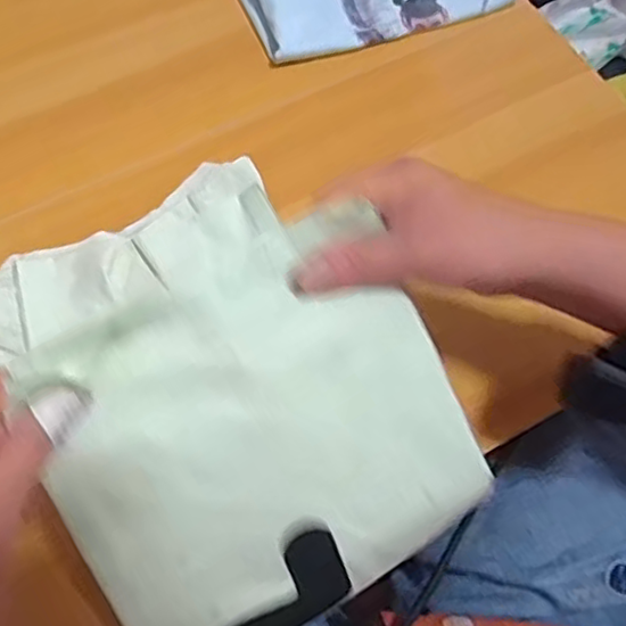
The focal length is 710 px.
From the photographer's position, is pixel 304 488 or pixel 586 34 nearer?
pixel 304 488

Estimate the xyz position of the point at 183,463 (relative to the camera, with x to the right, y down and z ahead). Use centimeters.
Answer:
(-6.5, 7.5, 35.9)

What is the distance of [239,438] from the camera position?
36.1cm

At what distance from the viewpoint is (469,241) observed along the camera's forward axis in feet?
1.165

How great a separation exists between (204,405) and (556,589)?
26.3 cm

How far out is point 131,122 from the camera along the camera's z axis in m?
0.609

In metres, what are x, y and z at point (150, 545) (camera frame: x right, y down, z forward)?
(-0.083, 0.117, 0.366)

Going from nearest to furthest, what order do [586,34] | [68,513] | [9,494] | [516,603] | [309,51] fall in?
[9,494], [68,513], [516,603], [309,51], [586,34]

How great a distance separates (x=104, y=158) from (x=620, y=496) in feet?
1.546

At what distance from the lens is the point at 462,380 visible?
484mm

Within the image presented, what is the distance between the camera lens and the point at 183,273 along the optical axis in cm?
48.5

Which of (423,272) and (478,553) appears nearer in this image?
(423,272)

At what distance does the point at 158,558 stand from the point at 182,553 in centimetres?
1.2

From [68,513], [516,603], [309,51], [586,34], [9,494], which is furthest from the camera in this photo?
[586,34]

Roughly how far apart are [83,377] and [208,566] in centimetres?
12.0

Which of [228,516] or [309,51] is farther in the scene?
[309,51]

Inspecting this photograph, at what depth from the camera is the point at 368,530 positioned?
1.261ft

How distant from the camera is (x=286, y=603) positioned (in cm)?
38.8

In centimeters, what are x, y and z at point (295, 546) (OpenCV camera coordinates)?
(-1.0, 12.0, 38.1)

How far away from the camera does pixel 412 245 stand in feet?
1.167

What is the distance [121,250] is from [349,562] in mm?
250

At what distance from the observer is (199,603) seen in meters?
0.378

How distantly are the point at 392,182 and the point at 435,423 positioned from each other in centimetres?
12.6
